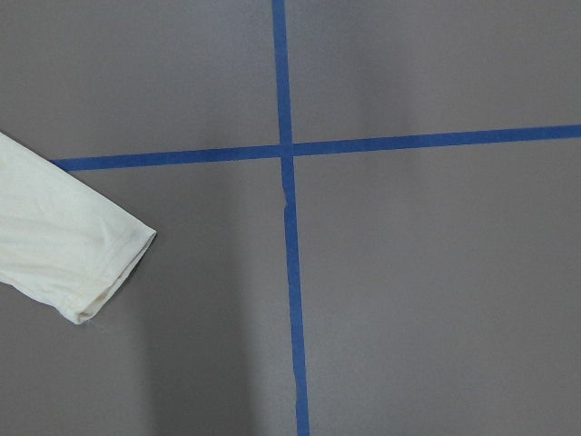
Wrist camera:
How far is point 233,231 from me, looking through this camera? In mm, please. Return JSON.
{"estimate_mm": 334}
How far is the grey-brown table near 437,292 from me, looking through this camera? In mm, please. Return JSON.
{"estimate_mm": 333}
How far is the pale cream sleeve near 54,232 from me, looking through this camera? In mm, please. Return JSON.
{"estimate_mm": 336}
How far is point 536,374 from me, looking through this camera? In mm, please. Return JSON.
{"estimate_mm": 333}
